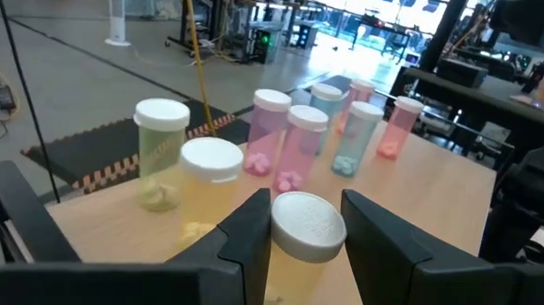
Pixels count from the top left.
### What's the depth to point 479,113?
~0.821 metres.

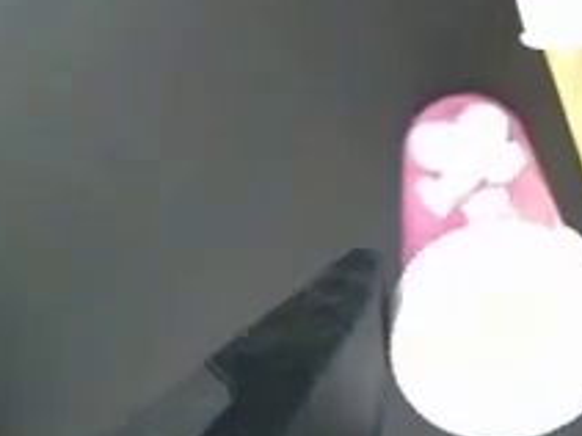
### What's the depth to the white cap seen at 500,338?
~0.096 metres.

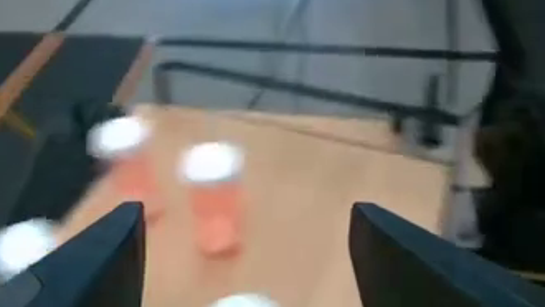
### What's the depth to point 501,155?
~0.416 metres.

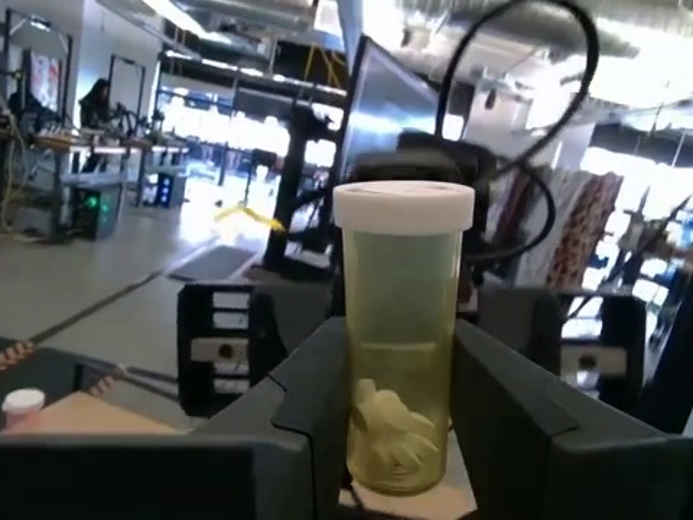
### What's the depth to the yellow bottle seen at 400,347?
~0.087 metres.

